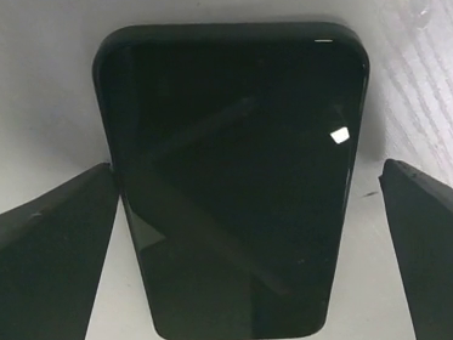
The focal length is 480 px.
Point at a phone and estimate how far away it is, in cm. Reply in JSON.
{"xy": [232, 120], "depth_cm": 13.3}
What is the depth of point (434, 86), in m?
0.138
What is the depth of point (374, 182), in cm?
15.9
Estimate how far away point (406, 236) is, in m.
0.127
